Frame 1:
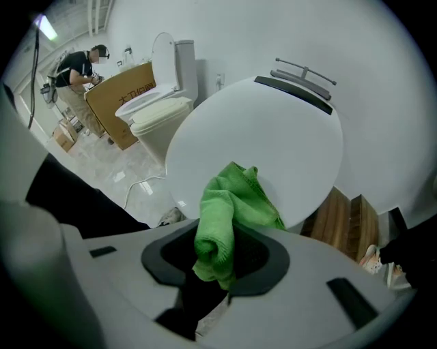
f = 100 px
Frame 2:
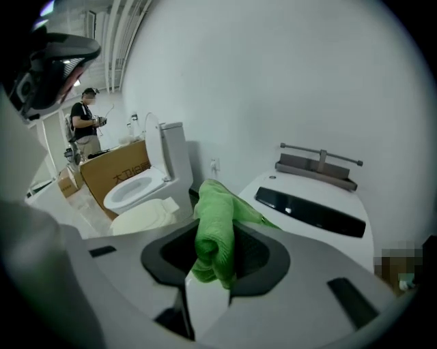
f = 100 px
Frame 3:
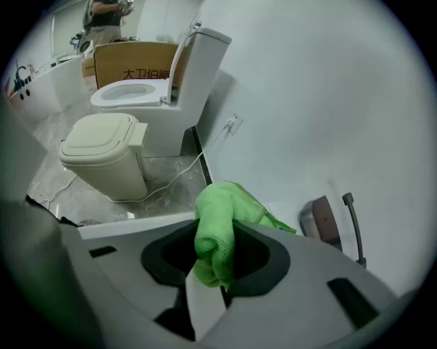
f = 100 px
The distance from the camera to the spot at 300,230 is 12.6 cm.
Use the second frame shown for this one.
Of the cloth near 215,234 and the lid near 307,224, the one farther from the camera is the lid.
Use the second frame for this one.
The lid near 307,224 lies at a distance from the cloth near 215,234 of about 21.9 cm.
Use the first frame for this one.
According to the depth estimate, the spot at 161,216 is 51.4 cm from the camera.
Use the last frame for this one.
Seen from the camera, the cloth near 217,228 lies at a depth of 7.8 cm.
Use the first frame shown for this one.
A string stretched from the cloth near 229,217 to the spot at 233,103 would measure 26.2 cm.
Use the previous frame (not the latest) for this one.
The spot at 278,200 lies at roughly 22.1 cm from the camera.
